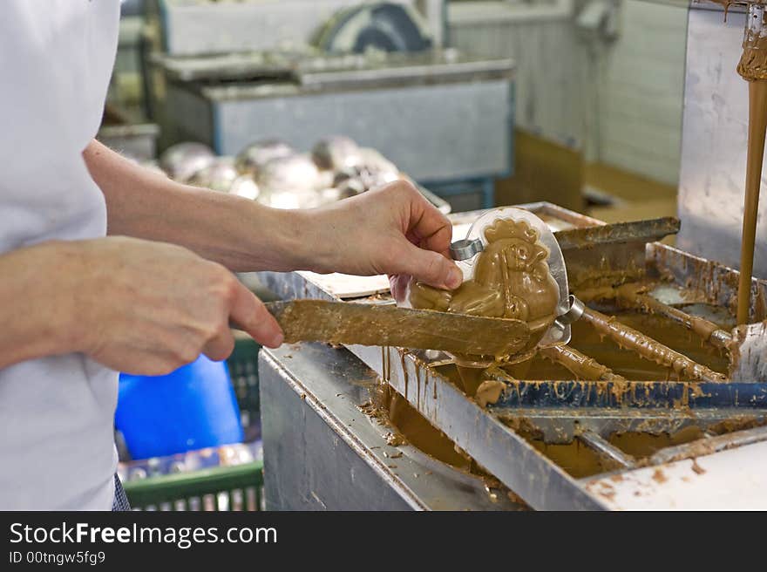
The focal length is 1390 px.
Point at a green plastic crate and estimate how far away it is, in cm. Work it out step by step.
Pixel: (201, 489)
Endpoints: (126, 494), (262, 486)
Size in the image = √((262 - 126)² + (494 - 486)²) = 136 px
True size ≈ 21.6 cm
Distance from the camera = focal length · true size / size in the image = 1390 · 21.6 / 136 = 220.8 cm
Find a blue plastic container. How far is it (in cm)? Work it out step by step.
Pixel: (179, 410)
Endpoints: (115, 421), (236, 400)
Size in the image = √((236 - 115)² + (421 - 400)²) = 123 px
True size ≈ 21.3 cm
Distance from the camera = focal length · true size / size in the image = 1390 · 21.3 / 123 = 240.7 cm
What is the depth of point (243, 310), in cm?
135.0
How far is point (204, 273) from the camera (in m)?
1.32
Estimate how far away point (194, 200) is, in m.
1.61
